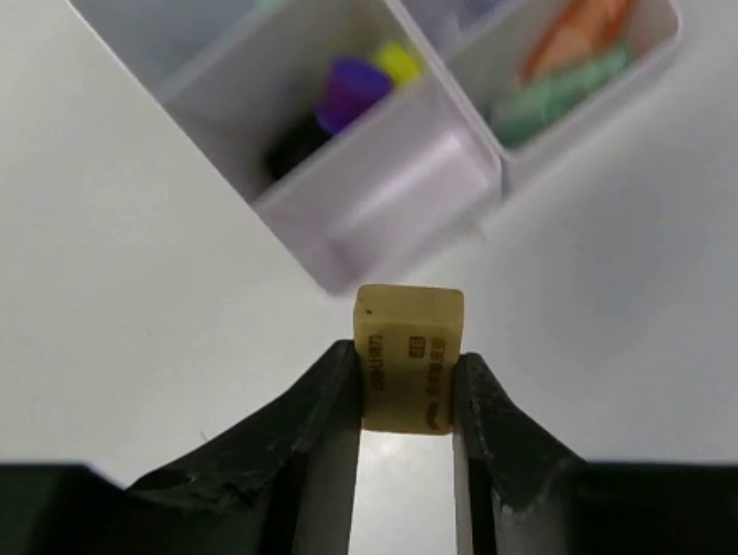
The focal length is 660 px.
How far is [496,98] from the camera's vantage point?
1.083 ft

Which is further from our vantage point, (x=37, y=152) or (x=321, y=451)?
(x=37, y=152)

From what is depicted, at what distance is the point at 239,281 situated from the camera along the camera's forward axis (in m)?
0.37

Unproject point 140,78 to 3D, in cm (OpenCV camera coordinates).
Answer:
(-8.5, -7.4, 25.6)

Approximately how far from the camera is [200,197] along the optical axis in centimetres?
37.4

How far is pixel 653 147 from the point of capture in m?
0.33

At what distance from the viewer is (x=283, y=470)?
0.08 meters

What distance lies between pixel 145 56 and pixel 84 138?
0.454 feet

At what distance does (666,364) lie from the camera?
1.040 ft

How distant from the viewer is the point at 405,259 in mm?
306

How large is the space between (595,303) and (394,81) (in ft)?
0.49

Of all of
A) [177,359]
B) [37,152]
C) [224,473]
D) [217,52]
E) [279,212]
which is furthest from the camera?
[37,152]

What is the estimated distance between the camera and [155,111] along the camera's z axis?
1.257ft

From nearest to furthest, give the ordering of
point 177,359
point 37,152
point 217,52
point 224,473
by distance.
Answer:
1. point 224,473
2. point 217,52
3. point 177,359
4. point 37,152

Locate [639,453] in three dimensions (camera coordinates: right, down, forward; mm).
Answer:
(135, 88, 317)

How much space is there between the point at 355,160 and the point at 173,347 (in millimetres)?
156

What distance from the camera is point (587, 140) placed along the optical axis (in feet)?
1.09

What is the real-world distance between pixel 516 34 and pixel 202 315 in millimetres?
217

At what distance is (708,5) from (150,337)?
34.4 centimetres

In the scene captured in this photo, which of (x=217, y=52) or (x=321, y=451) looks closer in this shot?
(x=321, y=451)

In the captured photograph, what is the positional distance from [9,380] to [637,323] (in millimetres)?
347

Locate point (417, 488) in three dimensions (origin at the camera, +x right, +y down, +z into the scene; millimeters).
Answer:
(26, 109, 339)
